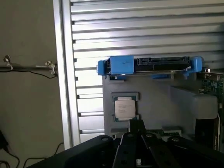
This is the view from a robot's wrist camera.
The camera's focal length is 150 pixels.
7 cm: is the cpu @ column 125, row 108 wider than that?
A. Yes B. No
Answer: B
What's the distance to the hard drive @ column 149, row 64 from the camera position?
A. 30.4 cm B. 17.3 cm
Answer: B
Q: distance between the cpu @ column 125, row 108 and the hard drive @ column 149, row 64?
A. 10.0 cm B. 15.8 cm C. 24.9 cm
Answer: B
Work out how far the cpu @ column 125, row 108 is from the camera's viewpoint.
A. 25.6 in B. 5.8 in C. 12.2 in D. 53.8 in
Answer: C
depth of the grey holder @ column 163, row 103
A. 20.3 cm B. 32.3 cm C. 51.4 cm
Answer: B
